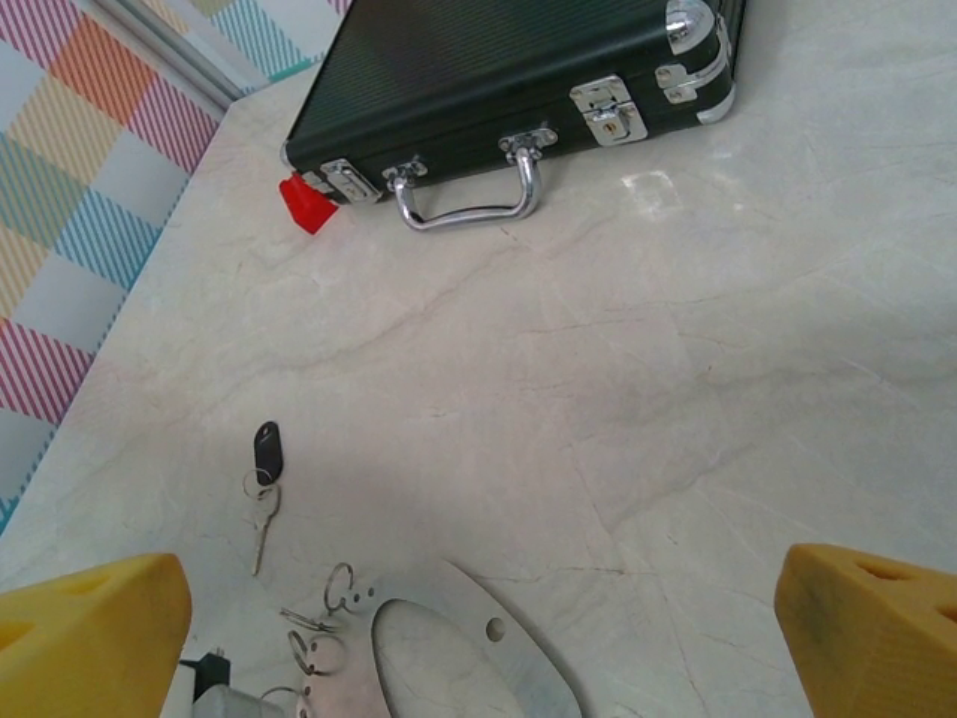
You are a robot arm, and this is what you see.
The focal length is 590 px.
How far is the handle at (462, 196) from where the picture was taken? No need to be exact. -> 38 cm.
